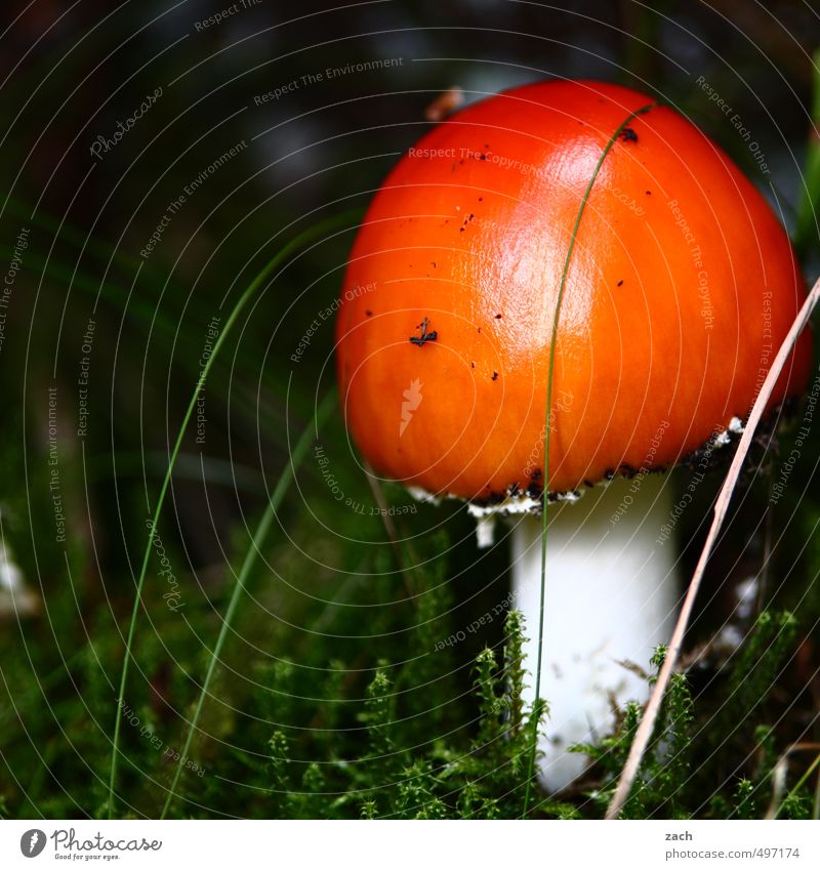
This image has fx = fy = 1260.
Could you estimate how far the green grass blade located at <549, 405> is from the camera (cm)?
~17.4 centimetres

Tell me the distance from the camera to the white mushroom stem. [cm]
~20.1 centimetres

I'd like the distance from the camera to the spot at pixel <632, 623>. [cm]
~20.2 centimetres

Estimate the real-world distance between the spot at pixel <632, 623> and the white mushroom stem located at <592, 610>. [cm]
~0.7 centimetres

